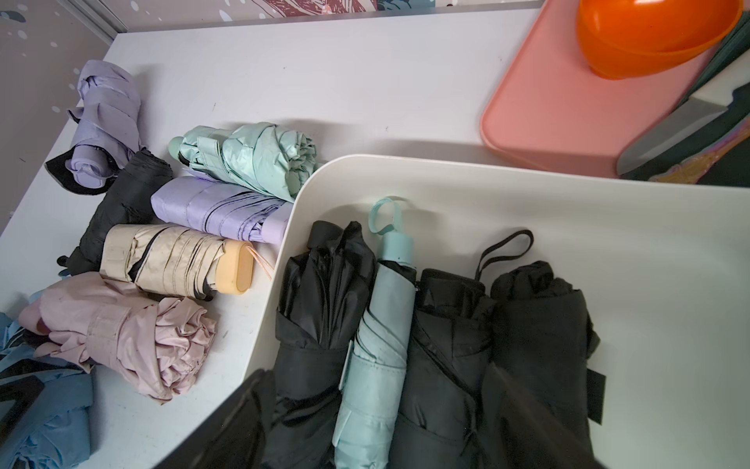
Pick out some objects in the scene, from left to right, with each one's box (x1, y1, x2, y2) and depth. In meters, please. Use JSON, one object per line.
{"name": "pink folded umbrella", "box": [18, 272, 216, 402], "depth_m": 0.232}
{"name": "lavender folded umbrella", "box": [46, 60, 141, 194], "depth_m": 0.335}
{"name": "black folded umbrella", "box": [57, 149, 172, 275], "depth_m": 0.309}
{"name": "beige folded umbrella", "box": [100, 224, 273, 299], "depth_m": 0.266}
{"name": "lavender folded umbrella", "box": [151, 176, 293, 245], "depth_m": 0.256}
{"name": "mint green folded umbrella", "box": [169, 122, 317, 202], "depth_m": 0.236}
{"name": "white plastic bin", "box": [248, 155, 750, 468], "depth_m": 0.213}
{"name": "black folded umbrella", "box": [263, 221, 376, 469], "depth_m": 0.190}
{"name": "mint green folded umbrella", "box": [332, 198, 416, 469], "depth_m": 0.172}
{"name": "black folded umbrella", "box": [389, 269, 497, 469], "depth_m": 0.177}
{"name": "pink cutting board", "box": [480, 0, 713, 178], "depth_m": 0.274}
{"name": "black folded umbrella", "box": [491, 261, 599, 468], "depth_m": 0.167}

